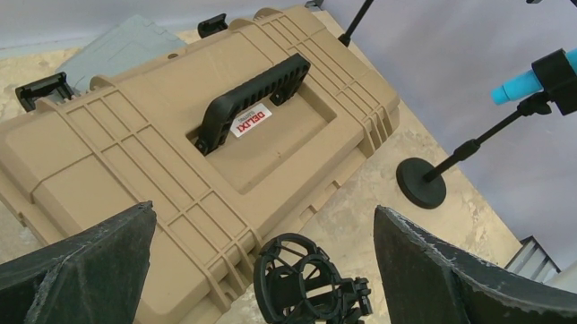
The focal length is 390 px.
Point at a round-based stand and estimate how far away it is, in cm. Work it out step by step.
Pixel: (426, 193)
Endpoints: (401, 162), (441, 202)
Span in the image = sqrt((441 - 401)^2 + (202 - 162)^2) = 57 px
True span ≈ 10.7 cm
Distance = focal length * true span / span in the image = 390 * 10.7 / 57 = 73.2 cm
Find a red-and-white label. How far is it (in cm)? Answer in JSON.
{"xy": [262, 115], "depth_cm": 43.5}
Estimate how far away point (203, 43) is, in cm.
44.3
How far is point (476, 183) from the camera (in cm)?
85.2
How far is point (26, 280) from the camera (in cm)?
7.5
